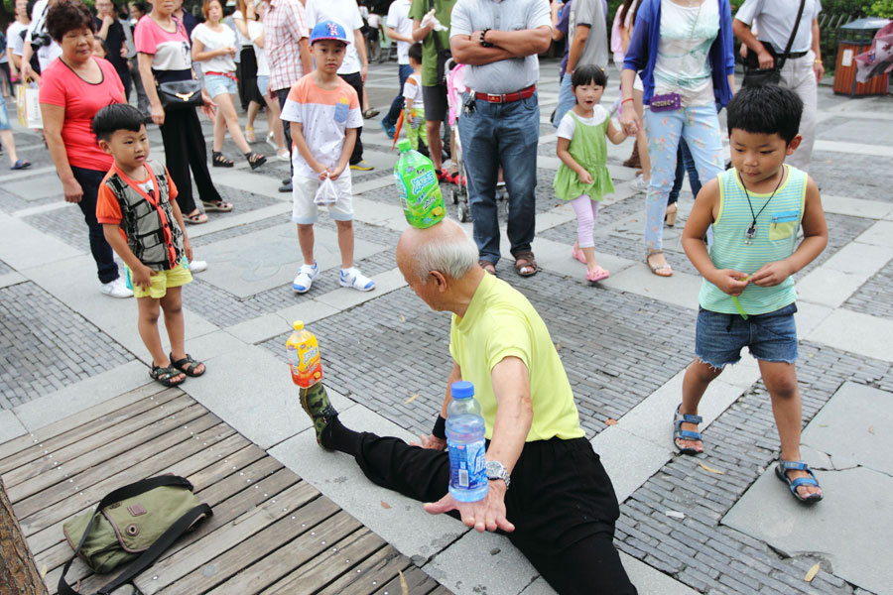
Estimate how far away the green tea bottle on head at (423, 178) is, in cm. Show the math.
Edges: (405, 138), (429, 227)
True size ≈ 30.8 cm
Size in the image = sqrt((429 - 405)^2 + (227 - 138)^2) = 92 px
Focal length ≈ 710 px
Distance from the camera = focal length * true size / size in the image = 710 * 30.8 / 92 = 237.7 cm
